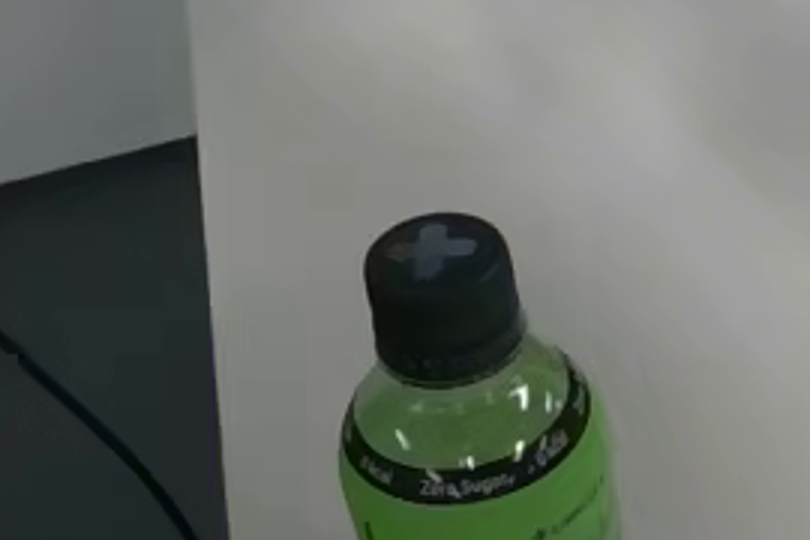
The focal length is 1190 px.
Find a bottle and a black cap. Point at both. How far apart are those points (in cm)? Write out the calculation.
Bottle: pixel (484, 496), depth ~ 24.7 cm
Black cap: pixel (433, 298), depth ~ 22.7 cm
Offset in the image plane ~ 4.1 cm
Depth offset = 24.7 - 22.7 = 2.0 cm
Total distance = sqrt(offset in the image plane**2 + depth offset**2) = sqrt(4.1**2 + 2.0**2) = 4.6 cm
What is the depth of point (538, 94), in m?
0.679
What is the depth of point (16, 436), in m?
1.596
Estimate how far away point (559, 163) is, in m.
0.627
